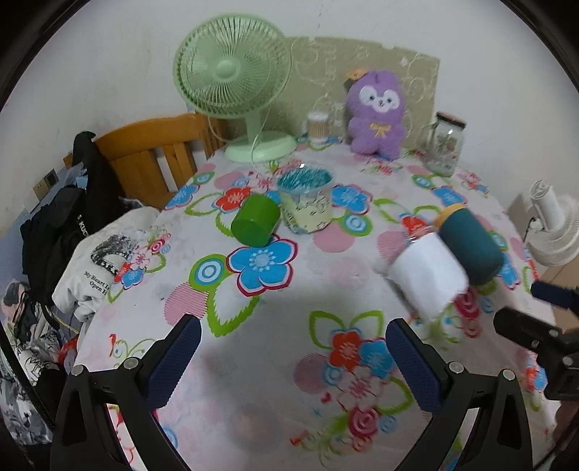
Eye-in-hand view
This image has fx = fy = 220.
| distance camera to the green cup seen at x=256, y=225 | 24.9 cm |
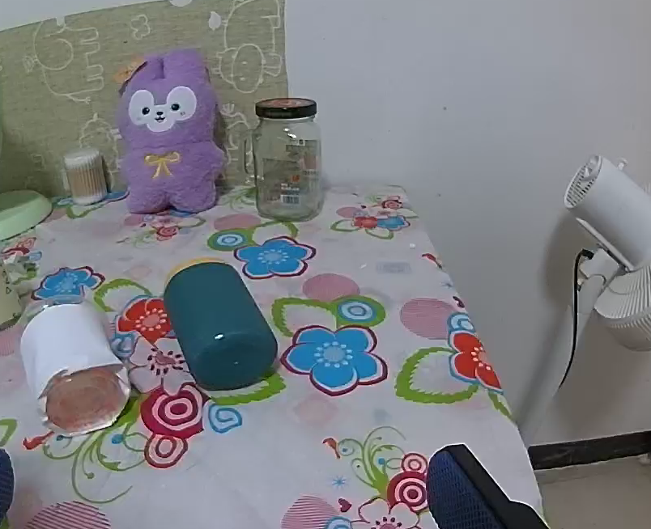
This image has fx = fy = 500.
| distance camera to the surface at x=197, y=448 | 29.1 cm |
